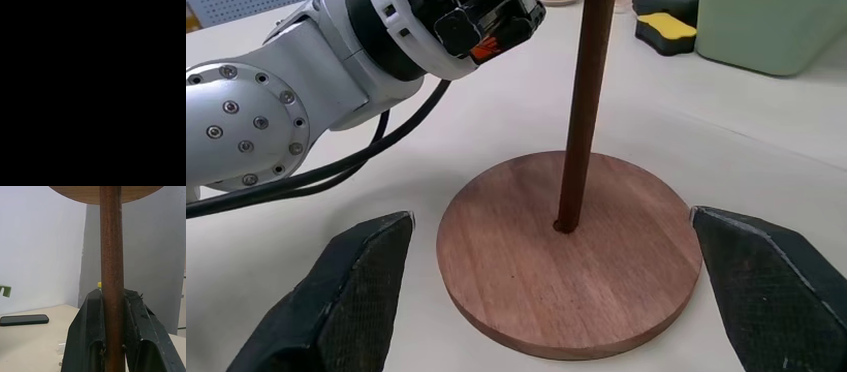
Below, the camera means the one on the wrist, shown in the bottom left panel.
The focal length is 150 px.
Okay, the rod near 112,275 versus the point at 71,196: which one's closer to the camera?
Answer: the rod near 112,275
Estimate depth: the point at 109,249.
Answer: 7.7 centimetres
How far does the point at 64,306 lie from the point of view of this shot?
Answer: 74.1 centimetres
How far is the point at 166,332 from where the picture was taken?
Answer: 6.1 centimetres
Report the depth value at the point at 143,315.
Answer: 6.5 centimetres
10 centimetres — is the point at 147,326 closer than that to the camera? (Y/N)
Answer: Y
